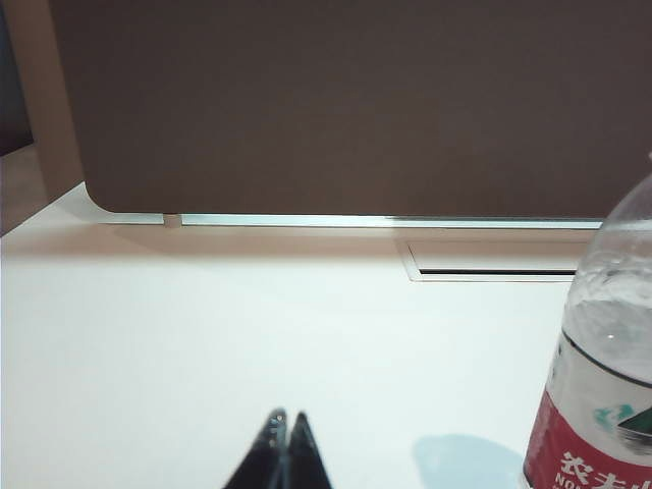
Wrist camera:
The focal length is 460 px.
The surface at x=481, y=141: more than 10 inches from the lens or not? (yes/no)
yes
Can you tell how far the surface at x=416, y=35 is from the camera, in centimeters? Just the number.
51.4
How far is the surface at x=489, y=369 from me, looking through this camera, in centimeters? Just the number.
37.7
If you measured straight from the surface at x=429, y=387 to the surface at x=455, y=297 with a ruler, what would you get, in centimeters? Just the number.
14.6
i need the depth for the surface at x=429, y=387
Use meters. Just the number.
0.355
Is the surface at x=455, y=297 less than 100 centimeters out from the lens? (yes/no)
yes
